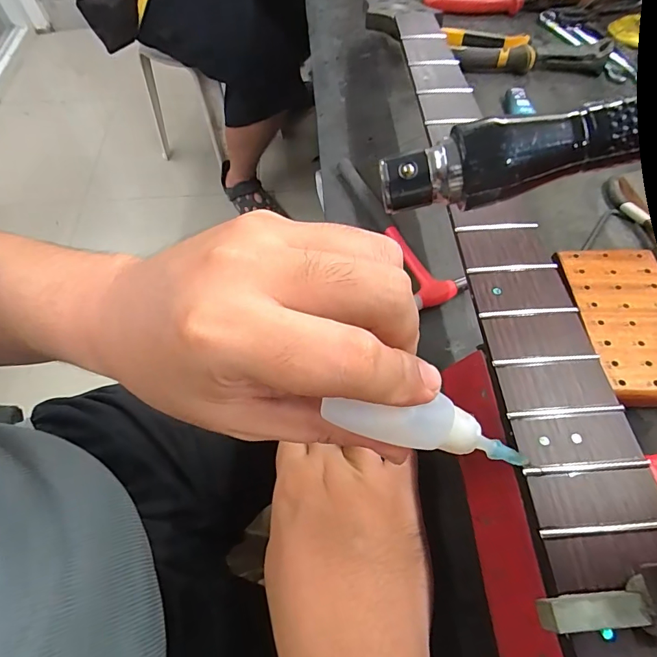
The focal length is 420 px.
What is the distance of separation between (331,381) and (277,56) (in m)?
1.236

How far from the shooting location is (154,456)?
0.428 metres

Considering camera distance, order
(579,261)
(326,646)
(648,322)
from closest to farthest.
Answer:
(326,646) → (648,322) → (579,261)

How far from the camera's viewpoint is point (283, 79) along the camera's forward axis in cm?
114.0

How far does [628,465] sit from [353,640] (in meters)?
0.145

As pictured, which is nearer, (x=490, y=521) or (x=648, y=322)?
(x=490, y=521)

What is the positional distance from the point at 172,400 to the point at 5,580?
0.191 metres

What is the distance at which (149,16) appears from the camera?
1023 mm

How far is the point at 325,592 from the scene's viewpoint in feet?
0.672

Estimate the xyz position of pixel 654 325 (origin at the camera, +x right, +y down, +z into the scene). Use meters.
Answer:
(0.226, -0.002, 0.293)

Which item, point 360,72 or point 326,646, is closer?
point 326,646

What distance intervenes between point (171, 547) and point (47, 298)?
287 mm

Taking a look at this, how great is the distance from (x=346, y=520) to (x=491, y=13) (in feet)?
2.156

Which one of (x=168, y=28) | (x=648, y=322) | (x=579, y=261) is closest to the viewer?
(x=648, y=322)

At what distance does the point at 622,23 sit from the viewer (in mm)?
538

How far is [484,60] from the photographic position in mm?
497

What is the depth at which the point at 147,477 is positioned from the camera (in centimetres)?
41.6

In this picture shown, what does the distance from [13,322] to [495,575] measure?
0.270 metres

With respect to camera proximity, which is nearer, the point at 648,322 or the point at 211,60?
the point at 648,322

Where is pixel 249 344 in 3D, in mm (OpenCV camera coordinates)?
(-23, 5, 125)

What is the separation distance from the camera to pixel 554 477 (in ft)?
0.596

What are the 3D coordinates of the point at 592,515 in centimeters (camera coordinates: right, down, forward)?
(10.9, 7.7, 17.3)

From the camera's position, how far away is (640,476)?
0.597 ft
